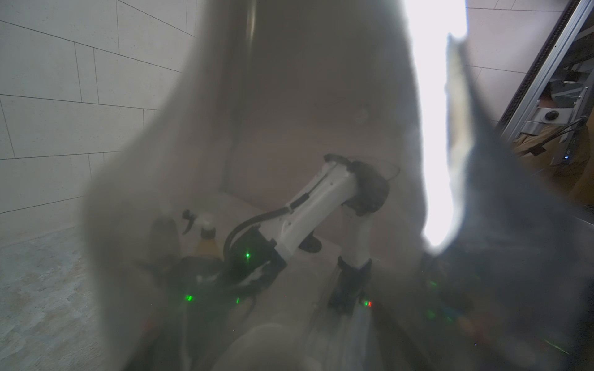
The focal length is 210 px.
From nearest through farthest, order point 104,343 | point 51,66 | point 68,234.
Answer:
point 104,343 → point 51,66 → point 68,234

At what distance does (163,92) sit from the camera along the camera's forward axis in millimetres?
698

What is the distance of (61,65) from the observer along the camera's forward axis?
48.7 centimetres

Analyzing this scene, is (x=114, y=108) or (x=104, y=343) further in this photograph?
(x=114, y=108)

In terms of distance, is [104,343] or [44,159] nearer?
[104,343]

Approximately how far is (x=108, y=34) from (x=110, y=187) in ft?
1.255

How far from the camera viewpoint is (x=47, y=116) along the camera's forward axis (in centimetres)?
49.8

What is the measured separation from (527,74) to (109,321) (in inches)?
45.01

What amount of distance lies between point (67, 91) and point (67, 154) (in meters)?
0.152

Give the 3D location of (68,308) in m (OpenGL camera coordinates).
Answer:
(-0.424, -0.206, -0.398)

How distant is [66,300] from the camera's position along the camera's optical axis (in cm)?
40.8

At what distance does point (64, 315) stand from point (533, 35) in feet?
4.050

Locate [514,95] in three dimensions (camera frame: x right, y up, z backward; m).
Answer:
(0.645, 0.263, -0.590)

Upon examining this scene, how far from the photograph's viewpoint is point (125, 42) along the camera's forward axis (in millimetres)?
567

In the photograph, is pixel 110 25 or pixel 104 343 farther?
pixel 110 25

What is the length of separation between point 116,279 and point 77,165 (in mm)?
351

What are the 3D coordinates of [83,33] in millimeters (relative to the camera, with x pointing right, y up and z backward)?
(-490, 362, -496)

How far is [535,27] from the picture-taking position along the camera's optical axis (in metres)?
0.543

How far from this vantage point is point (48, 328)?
1.190ft

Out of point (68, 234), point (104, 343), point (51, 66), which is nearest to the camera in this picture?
point (104, 343)

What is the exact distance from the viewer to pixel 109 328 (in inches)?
15.14

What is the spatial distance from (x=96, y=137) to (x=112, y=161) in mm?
80

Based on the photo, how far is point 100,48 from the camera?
20.86 inches
